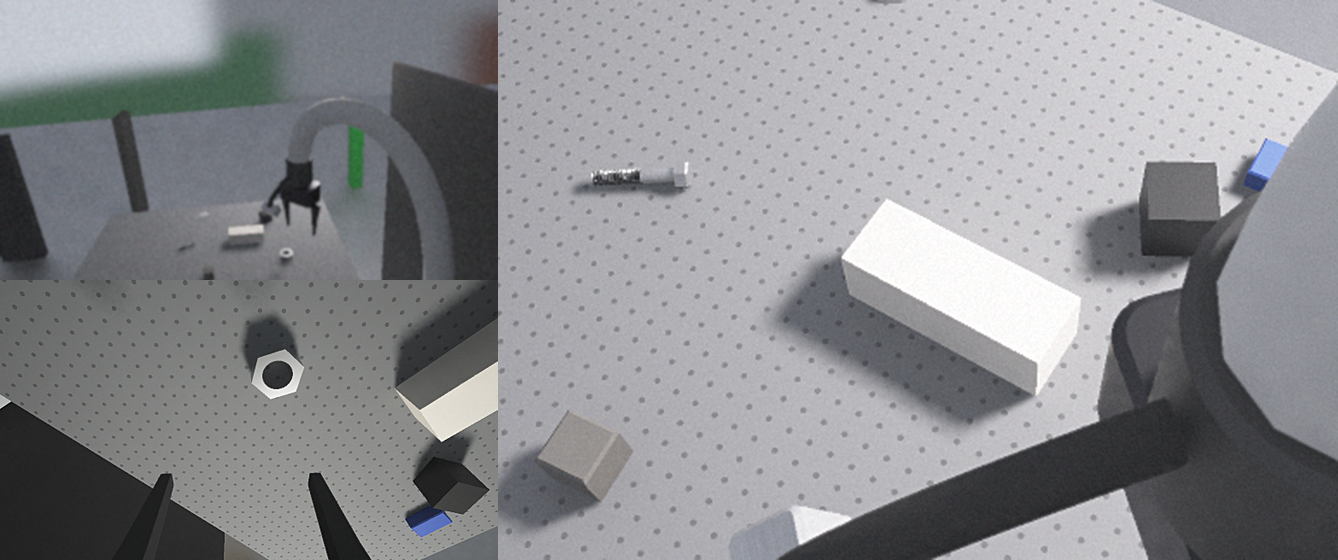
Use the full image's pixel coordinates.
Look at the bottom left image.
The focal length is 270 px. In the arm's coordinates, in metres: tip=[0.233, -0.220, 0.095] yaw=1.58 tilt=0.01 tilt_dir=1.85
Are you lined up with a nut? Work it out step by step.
Nut: pixel (279, 383)
Spot straight below the gripper: (239, 409)
Offset right in the picture ≈ 0.029 m
Offset up in the picture ≈ 0.026 m
Picture right, in the arm's axes = (cos(yaw), sin(yaw)) = (cos(1.58), sin(1.58)) = (-0.009, 1.000)
Picture up, in the arm's axes = (-sin(yaw), cos(yaw)) = (-1.000, -0.009)
Move = offset right × picture right + offset up × picture up = 0.029 × (-0.009, 1.000) + 0.026 × (-1.000, -0.009) = (-0.026, 0.029) m
Target = tip + move = (0.233, -0.220) + (-0.026, 0.029) = (0.207, -0.191) m
Length of the move = √((-0.026)² + 0.029²) = 0.039 m
Lined up (within 0.02 m)? 0.039 ≥ 0.02, so no
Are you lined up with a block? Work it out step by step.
Block: pixel (466, 380)
Spot straight below the gripper: (239, 409)
Offset right in the picture ≈ 0.142 m
Offset up in the picture ≈ 0.038 m
Picture right, in the arm's axes = (cos(yaw), sin(yaw)) = (cos(1.58), sin(1.58)) = (-0.009, 1.000)
Picture up, in the arm's axes = (-sin(yaw), cos(yaw)) = (-1.000, -0.009)
Move = offset right × picture right + offset up × picture up = 0.142 × (-0.009, 1.000) + 0.038 × (-1.000, -0.009) = (-0.039, 0.142) m
Target = tip + move = (0.233, -0.220) + (-0.039, 0.142) = (0.194, -0.078) m
Length of the move = √((-0.039)² + 0.142²) = 0.147 m
Lined up (within 0.02 m)? 0.147 ≥ 0.02, so no
